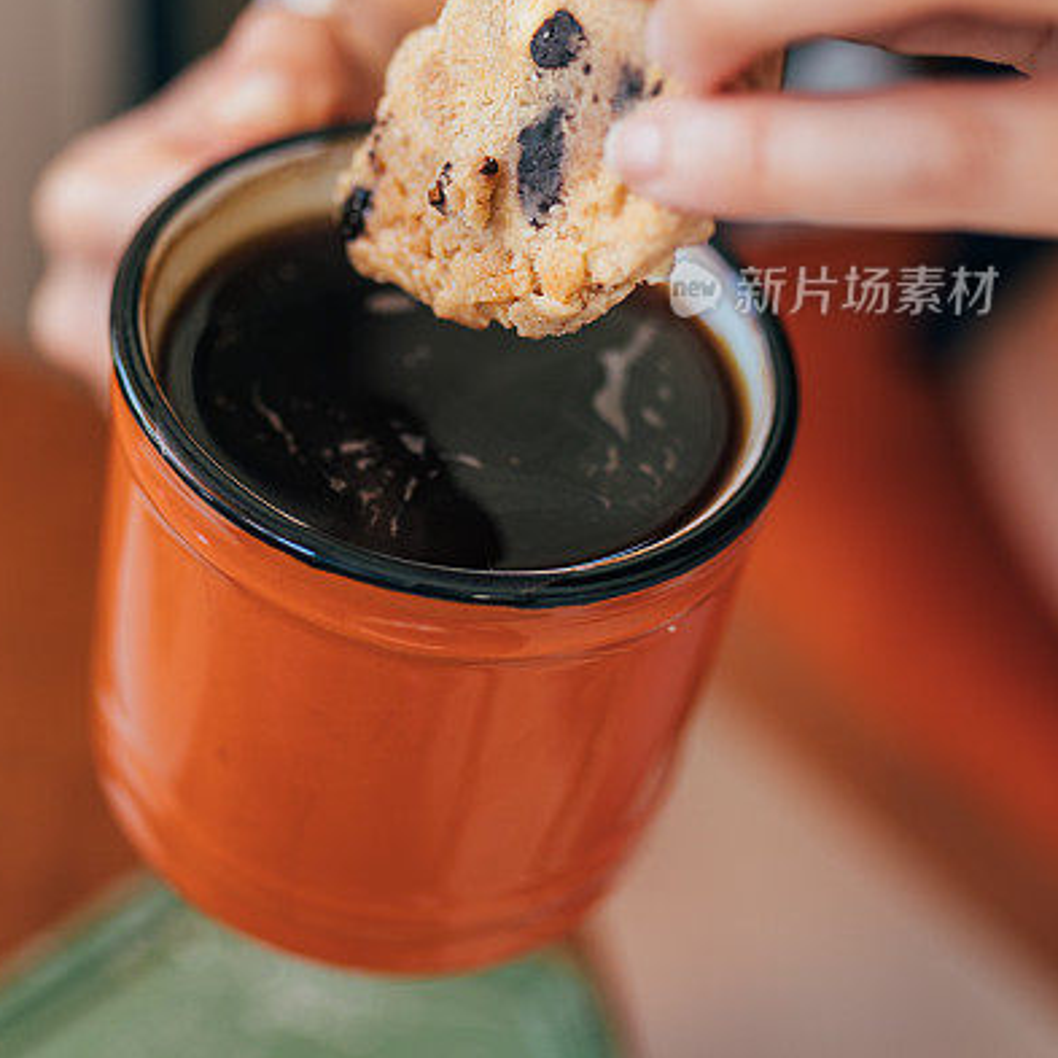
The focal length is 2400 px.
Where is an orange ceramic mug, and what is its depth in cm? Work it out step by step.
Position in the image: (386, 666)
Edge pixels: (119, 278), (588, 908)
Size in the image = sqrt((588 - 119)^2 + (908 - 278)^2) = 785 px
Real size: about 10.2 cm
Depth = focal length * real size / size in the image = 2400 * 10.2 / 785 = 31.2 cm
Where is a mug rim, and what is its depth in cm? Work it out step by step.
Position in the image: (391, 566)
Edge pixels: (111, 351), (736, 539)
Size in the image = sqrt((736 - 111)^2 + (539 - 351)^2) = 653 px
Real size: about 7.9 cm
Depth = focal length * real size / size in the image = 2400 * 7.9 / 653 = 29.0 cm
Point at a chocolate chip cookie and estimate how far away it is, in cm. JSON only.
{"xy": [518, 144], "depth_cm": 29.2}
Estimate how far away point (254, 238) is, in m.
0.344
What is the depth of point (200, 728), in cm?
31.8
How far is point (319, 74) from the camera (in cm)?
40.8
